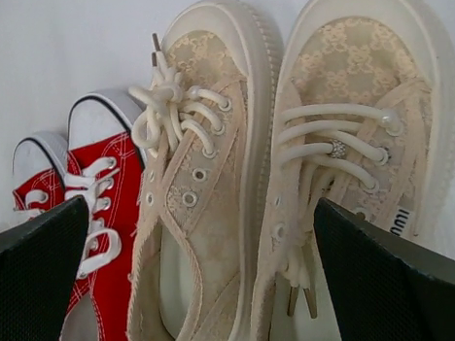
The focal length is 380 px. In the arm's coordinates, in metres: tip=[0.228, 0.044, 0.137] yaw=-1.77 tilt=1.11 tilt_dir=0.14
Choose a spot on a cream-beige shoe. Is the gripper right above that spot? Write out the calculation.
Cream-beige shoe: pixel (203, 128)
Going straight down, the gripper lands at: (261, 205)
Error right in the picture: about -0.035 m
Error up in the picture: about 0.044 m
Picture right, in the arm's axes = (cos(yaw), sin(yaw)) = (cos(-1.77), sin(-1.77)) = (-0.198, -0.980)
Picture up, in the arm's axes = (-sin(yaw), cos(yaw)) = (0.980, -0.198)
Move = error right * picture right + error up * picture up = -0.035 * (-0.198, -0.980) + 0.044 * (0.980, -0.198) = (0.050, 0.026) m
New position = tip + move = (0.228, 0.044) + (0.050, 0.026) = (0.278, 0.070) m
Distance to move = sqrt(0.050^2 + 0.026^2) = 0.056 m
Lined up (within 0.02 m)? 0.056 >= 0.02, so no
